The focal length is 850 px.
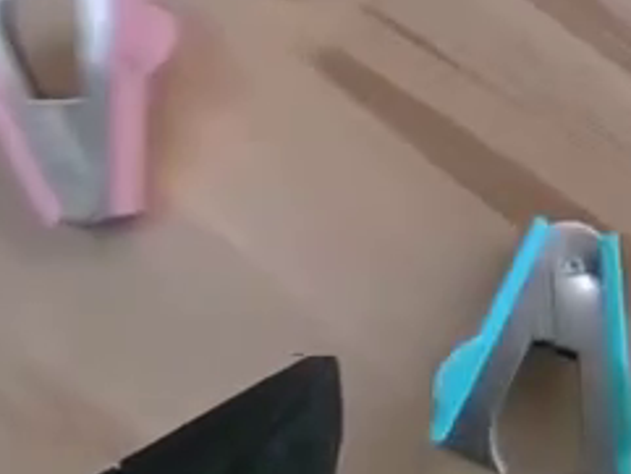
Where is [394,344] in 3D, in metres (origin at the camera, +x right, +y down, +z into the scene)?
(0.019, 0.026, 0.205)

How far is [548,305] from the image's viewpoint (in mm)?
177

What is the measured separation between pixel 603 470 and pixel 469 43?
0.107m

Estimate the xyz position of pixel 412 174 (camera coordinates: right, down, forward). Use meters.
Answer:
(0.024, -0.015, 0.208)

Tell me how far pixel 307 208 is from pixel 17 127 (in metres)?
0.067

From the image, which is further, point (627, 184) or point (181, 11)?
point (181, 11)

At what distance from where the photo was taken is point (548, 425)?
18.8cm

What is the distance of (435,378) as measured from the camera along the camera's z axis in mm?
187

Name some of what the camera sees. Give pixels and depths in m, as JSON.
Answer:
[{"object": "turquoise staple remover", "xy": [579, 307], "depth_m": 0.173}, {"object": "pink staple remover", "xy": [79, 150], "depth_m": 0.210}]

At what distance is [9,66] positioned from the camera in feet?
0.708

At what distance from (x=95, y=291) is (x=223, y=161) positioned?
4.4 cm

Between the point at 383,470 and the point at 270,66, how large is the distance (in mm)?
101

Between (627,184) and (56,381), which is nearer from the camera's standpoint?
(627,184)

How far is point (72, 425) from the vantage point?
221 mm

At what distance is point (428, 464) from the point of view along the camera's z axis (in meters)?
0.200

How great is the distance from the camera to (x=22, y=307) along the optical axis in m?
0.226

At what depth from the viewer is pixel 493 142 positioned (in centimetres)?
20.4
